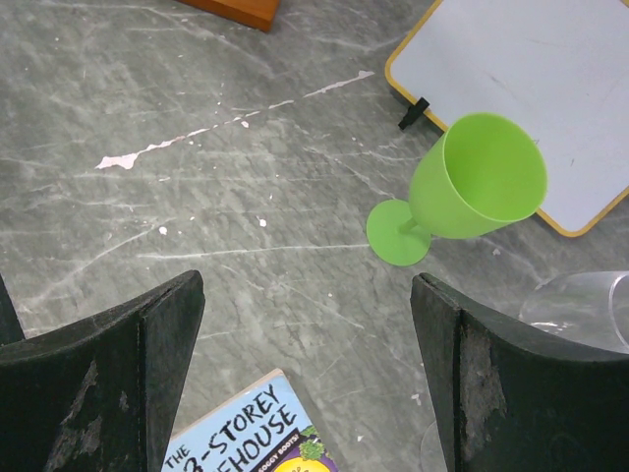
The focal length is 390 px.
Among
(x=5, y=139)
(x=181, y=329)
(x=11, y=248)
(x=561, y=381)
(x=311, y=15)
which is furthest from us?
(x=311, y=15)

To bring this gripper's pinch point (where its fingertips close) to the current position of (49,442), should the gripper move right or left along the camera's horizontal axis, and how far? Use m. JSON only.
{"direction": "left", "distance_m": 0.044}

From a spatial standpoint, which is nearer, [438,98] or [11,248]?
[11,248]

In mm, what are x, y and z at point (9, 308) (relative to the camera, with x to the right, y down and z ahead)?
(-266, 64, 325)

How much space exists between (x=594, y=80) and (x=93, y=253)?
53.1 cm

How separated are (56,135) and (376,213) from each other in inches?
12.84

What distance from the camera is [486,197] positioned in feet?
1.05

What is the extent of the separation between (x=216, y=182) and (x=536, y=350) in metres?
0.36

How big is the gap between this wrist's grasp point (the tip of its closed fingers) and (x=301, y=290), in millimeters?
233

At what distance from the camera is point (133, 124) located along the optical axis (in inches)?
15.20

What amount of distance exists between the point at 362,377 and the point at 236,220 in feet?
0.64

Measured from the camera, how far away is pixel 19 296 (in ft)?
1.06

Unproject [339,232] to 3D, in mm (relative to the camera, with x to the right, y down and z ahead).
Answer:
(18, -1, 404)

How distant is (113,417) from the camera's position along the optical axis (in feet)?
0.27

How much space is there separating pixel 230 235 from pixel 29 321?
0.18m

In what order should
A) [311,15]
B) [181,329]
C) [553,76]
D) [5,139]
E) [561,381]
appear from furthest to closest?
[311,15]
[553,76]
[5,139]
[181,329]
[561,381]

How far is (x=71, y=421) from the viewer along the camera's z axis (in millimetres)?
68

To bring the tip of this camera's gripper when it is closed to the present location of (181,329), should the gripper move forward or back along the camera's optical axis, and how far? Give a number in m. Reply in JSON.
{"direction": "back", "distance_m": 0.026}

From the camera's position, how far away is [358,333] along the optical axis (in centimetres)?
37.9

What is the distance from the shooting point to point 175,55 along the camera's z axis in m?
0.42

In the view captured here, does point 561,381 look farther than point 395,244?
No

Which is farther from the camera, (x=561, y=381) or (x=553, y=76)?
(x=553, y=76)

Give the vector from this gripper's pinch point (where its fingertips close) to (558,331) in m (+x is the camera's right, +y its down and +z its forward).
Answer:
(0.173, 0.054, 0.125)

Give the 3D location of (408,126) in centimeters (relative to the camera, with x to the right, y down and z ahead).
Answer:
(10.3, -12.7, 46.1)

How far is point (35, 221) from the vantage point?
34.2 centimetres

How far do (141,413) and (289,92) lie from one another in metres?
0.40

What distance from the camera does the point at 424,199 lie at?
11.50 inches
